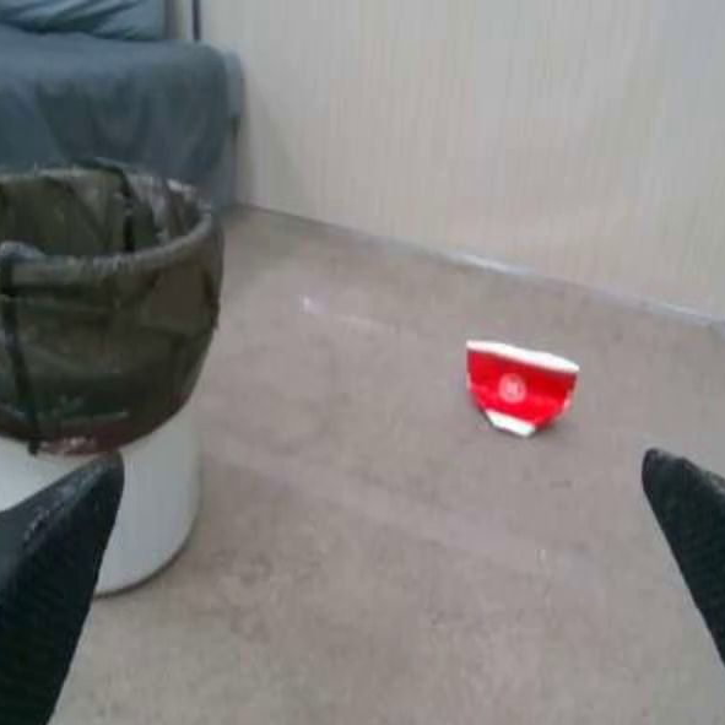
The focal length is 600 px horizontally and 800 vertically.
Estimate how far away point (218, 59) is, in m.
1.34
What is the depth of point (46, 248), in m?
0.57
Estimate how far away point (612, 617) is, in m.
0.56
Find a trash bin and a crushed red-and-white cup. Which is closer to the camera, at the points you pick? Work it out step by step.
Trash bin: pixel (72, 356), depth ~ 40.4 cm
Crushed red-and-white cup: pixel (521, 385), depth ~ 81.9 cm
Comparison: 40.4 < 81.9
Closer: trash bin
